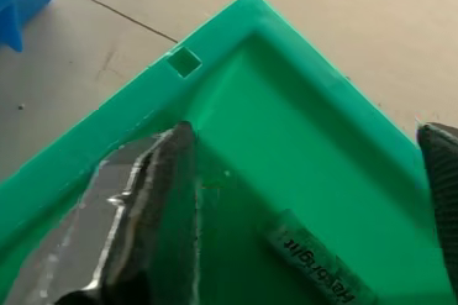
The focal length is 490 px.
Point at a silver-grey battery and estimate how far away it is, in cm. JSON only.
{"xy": [317, 266], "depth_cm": 17.0}
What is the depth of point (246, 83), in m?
0.145
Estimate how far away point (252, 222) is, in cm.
17.7
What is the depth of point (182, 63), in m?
0.122
